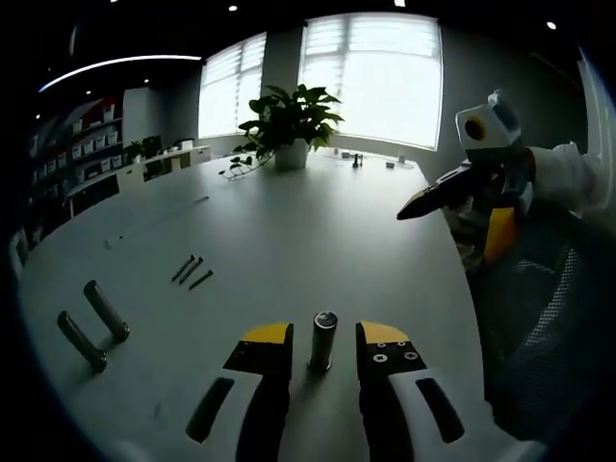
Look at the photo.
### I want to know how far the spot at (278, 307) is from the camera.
19.1 centimetres

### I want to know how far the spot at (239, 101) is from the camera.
255.4 centimetres

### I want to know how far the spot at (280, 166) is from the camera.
77.1 centimetres

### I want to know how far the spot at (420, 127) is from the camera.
178.3 centimetres

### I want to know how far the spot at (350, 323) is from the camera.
17.9 centimetres

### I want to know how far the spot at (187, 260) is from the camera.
23.9 centimetres

